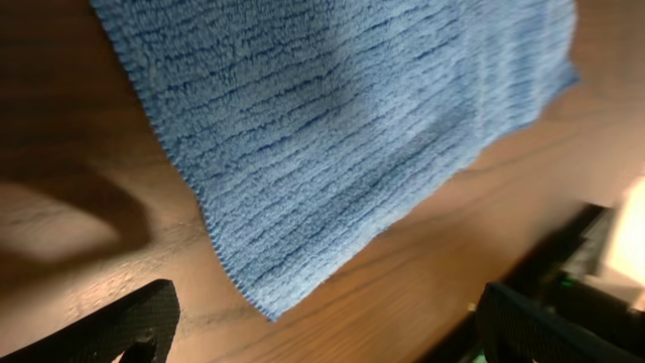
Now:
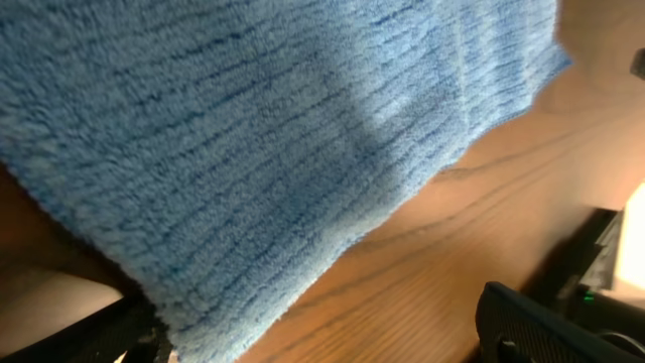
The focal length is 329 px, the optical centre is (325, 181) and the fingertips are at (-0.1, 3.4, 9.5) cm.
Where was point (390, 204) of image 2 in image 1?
[411, 202]
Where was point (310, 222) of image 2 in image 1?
[351, 214]
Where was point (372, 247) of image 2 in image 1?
[395, 233]
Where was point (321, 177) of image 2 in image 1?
[362, 182]
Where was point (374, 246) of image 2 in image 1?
[396, 232]
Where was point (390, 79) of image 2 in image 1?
[423, 101]
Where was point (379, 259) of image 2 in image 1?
[399, 242]
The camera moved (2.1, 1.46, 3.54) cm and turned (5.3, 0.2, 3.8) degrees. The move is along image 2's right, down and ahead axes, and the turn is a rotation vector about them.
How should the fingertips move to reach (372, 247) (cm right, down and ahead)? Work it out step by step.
Same point in image 1: (395, 233)
Lens distortion: small
Without the rotation = (395, 233) rotated by (-5.3, -0.2, -3.8) degrees = (399, 260)
Disparity in x = 399 - 372 = 27 px
Pixels from centre = 399 - 325 = 74 px
Depth = (focal length · move right - pixels from centre · move ahead) / disparity = (329 · 2.1 - 74 · 3.54) / 27 = (690.9 - 261.96) / 27 = 428.94 / 27 = 15.9 cm
Right of the camera = (x - centre x) · depth / focal length = (372 - 325) · 15.9 / 329 = 2.3 cm
Down from the camera = (y - centre y) · depth / focal length = (247 - 181) · 15.9 / 329 = 3.2 cm
Offset = (right, down, depth) - fingertips = (2.3, 3.2, 15.9) - (-0.1, 3.4, 9.5) = (2.4, -0.2, 6.4) cm
Is that point where the fingertips would close? no
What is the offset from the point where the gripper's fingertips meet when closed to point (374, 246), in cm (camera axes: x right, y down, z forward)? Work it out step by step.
Same point in image 1: (396, 232)
Lens distortion: small
Without the rotation = (396, 232) rotated by (-5.3, -0.2, -3.8) degrees = (400, 259)
Disparity in x = 400 - 374 = 26 px
Pixels from centre = 400 - 325 = 75 px
Depth = (focal length · move right - pixels from centre · move ahead) / disparity = (329 · 2.1 - 75 · 3.54) / 26 = (690.9 - 265.5) / 26 = 425.4 / 26 = 16.4 cm
Right of the camera = (x - centre x) · depth / focal length = (374 - 325) · 16.4 / 329 = 2.4 cm
Down from the camera = (y - centre y) · depth / focal length = (246 - 181) · 16.4 / 329 = 3.2 cm
Offset = (right, down, depth) - fingertips = (2.4, 3.2, 16.4) - (-0.1, 3.4, 9.5) = (2.5, -0.2, 6.9) cm
Is that point where the fingertips would close? no
